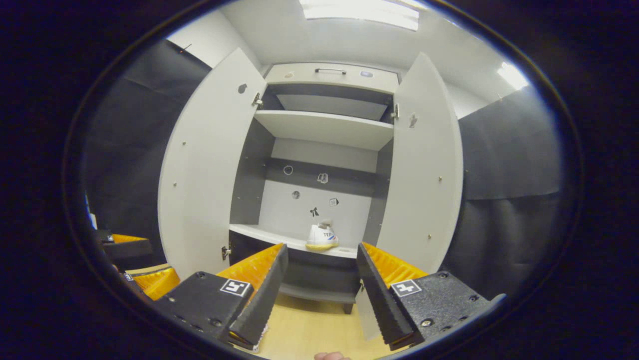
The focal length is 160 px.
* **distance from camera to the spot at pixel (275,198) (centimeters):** 70
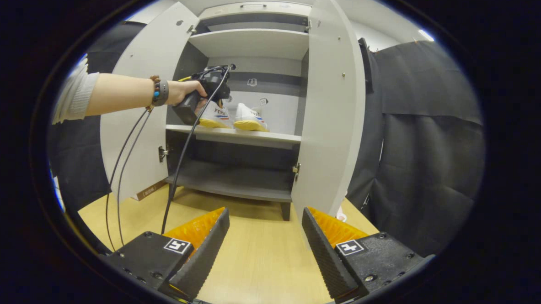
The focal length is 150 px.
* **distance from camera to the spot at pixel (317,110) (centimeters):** 29
